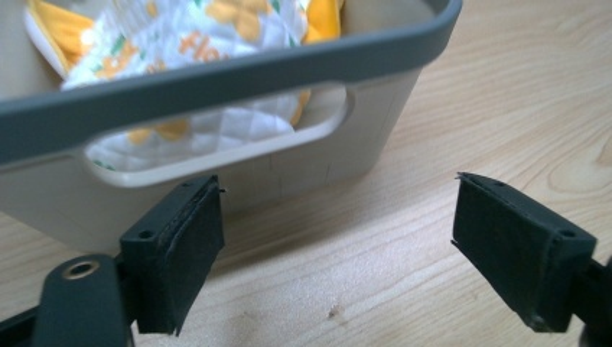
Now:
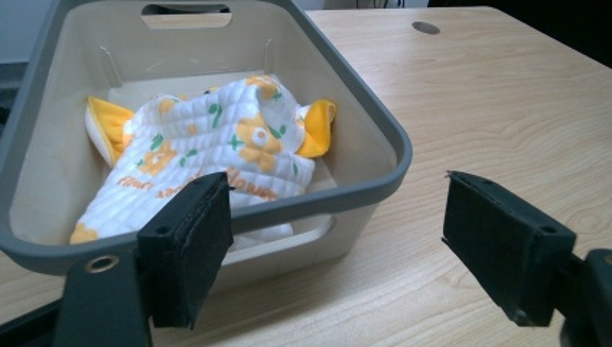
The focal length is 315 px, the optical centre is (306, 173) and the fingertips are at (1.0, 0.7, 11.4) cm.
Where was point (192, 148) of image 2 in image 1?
[154, 34]
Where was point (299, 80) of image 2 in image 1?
out of view
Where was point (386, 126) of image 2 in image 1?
out of view
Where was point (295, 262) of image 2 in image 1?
[301, 179]
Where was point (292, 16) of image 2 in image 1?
out of view
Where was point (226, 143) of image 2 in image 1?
[187, 3]
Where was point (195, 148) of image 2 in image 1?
[157, 32]
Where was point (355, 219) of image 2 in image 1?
[381, 103]
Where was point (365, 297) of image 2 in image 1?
[396, 220]
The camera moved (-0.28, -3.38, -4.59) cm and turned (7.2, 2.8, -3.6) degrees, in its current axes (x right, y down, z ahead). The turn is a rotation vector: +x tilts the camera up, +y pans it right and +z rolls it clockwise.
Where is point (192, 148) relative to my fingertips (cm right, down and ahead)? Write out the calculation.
Same point in image 1: (154, 34)
Lens distortion: small
Corrected for the turn = (154, 34) rotated by (-7.2, -2.8, 3.6) degrees = (150, 67)
Parallax in y = 67 - 148 = -81 px
Pixels from centre = 67 - 173 = -106 px
Depth = (focal length × move down - pixels from centre × move ahead) / parallax = (315 × (-3.38) - (-106) × (-4.59)) / (-81) = (-1064.7 - 486.54) / (-81) = -1551.24 / (-81) = 19.2 cm
Right of the camera = (x - centre x) × depth / focal length = (192 - 306) × 19.2 / 315 = -6.9 cm
Down from the camera = (y - centre y) × depth / focal length = (148 - 173) × 19.2 / 315 = -1.5 cm
From the fingertips = (right, down, depth) - fingertips = (-6.9, -1.5, 19.2) - (1.0, 0.7, 11.4) = (-7.9, -2.2, 7.8) cm
Would the fingertips close on that exact spot? no
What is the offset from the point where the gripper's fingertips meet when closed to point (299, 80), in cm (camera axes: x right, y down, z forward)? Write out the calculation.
Same point in image 1: out of view, so can't triangulate
Depth by eye ≈ 30.3 cm
Right of the camera = (x - centre x) × depth / focal length = (299 - 306) × 30.3 / 315 = -0.7 cm
Down from the camera = (y - centre y) × depth / focal length = (80 - 173) × 30.3 / 315 = -8.9 cm
From the fingertips = (right, down, depth) - fingertips = (-0.7, -8.9, 30.3) - (1.0, 0.7, 11.4) = (-1.7, -9.6, 18.9) cm
Would the fingertips close on that exact spot? no
